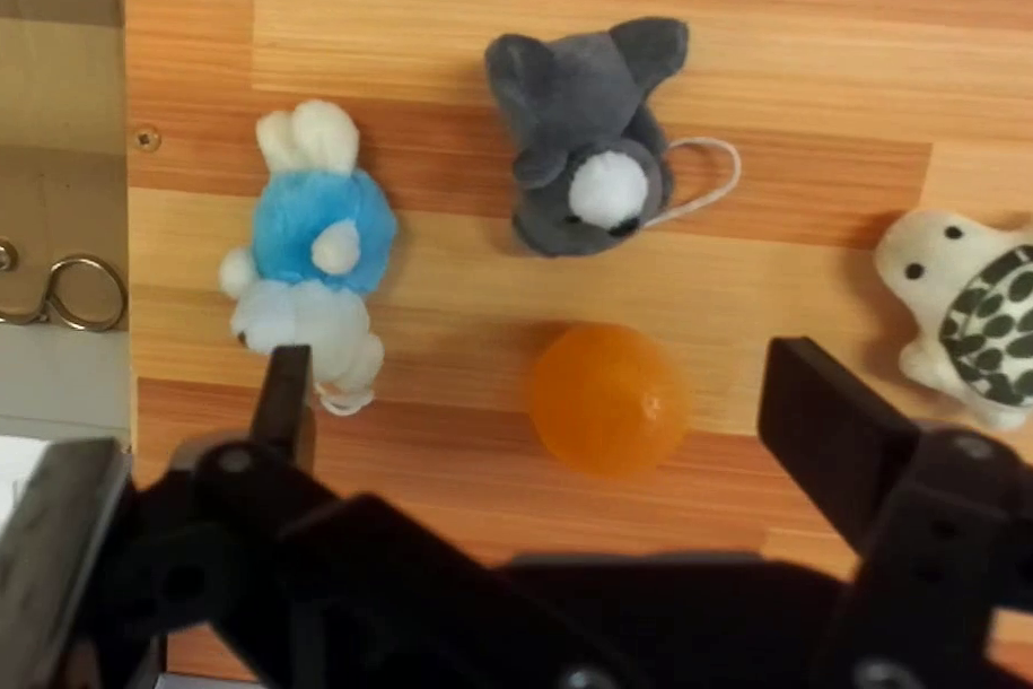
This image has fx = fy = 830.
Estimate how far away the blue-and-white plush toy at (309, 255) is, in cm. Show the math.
Actual size ≈ 4.2 cm
Opposite edges: (238, 248), (388, 264)
Size in the image = √((388 − 238)² + (264 − 248)²) = 151 px
Distance = focal length × actual size / size in the image = 830 × 4.2 / 151 = 23.1 cm
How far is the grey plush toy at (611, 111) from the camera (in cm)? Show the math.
Actual size ≈ 5.2 cm
Opposite edges: (598, 32), (633, 235)
Size in the image = √((633 − 598)² + (235 − 32)²) = 206 px
Distance = focal length × actual size / size in the image = 830 × 5.2 / 206 = 21.0 cm
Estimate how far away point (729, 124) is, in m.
0.23
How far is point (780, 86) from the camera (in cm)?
23.0
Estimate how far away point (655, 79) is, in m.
0.21
